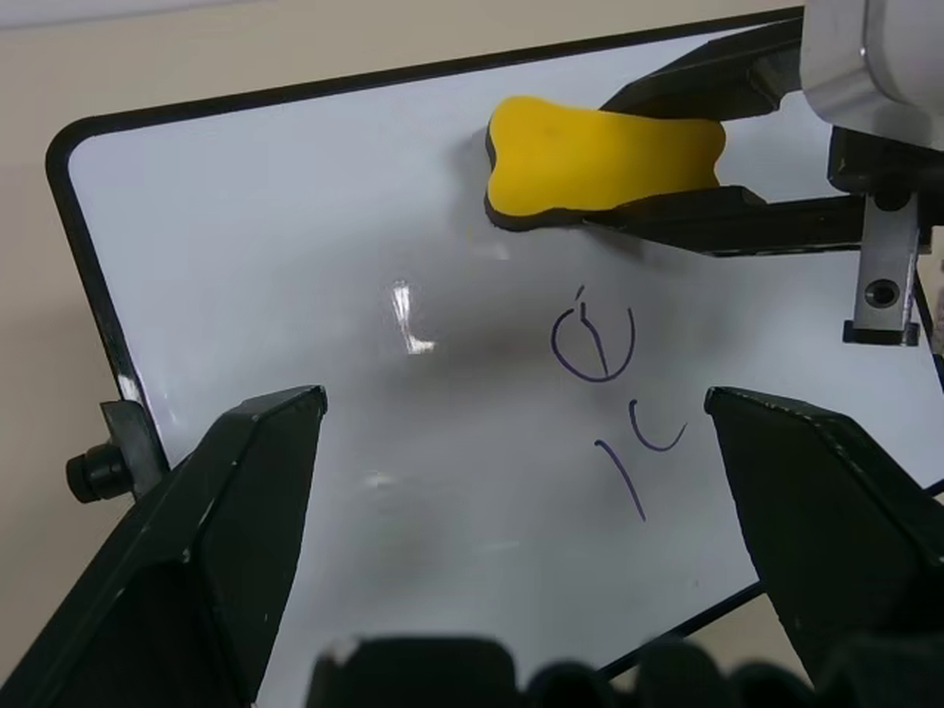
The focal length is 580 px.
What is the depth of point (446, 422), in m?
0.174
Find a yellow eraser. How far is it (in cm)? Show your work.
Pixel: (568, 162)
Opposite edges: (491, 162), (713, 167)
Span in the image = sqrt((713 - 491)^2 + (167 - 162)^2) = 222 px
Physical span: about 6.8 cm
Depth = focal length * physical span / span in the image = 580 * 6.8 / 222 = 17.8 cm
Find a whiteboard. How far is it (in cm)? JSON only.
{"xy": [300, 242], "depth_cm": 16.2}
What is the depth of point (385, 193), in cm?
17.1
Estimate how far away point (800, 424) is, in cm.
7.8
